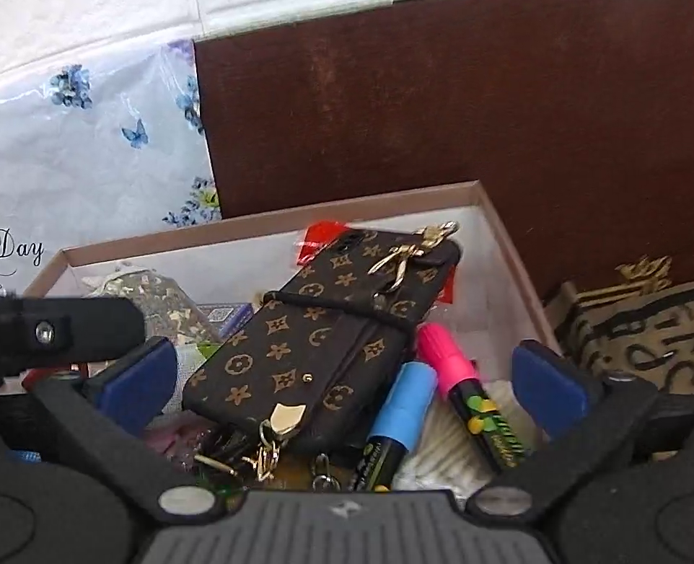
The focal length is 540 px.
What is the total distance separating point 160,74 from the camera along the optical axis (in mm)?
306

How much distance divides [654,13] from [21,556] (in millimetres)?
385

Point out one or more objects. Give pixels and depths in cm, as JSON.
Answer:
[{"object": "pink marker", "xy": [462, 389], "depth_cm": 21.5}, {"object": "blue marker", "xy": [397, 425], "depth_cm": 20.1}]

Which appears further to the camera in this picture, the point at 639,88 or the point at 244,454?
the point at 639,88

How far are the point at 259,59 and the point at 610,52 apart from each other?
8.81 inches

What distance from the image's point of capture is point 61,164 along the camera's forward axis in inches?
13.19

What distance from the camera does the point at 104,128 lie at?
322 millimetres

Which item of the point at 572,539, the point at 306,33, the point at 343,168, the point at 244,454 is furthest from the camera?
the point at 343,168

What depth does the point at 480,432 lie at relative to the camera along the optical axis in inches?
7.82

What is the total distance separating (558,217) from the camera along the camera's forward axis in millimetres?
349

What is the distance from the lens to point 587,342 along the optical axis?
1.060ft

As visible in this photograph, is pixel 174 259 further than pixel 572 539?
Yes

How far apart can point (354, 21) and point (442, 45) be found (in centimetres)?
5.5

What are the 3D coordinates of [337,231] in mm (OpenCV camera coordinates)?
(-6, -31, 331)

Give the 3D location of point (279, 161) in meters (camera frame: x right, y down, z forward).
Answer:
(-0.043, -0.076, 0.334)

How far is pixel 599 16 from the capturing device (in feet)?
0.920

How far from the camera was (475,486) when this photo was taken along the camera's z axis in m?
0.190

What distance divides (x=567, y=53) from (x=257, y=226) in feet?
0.746
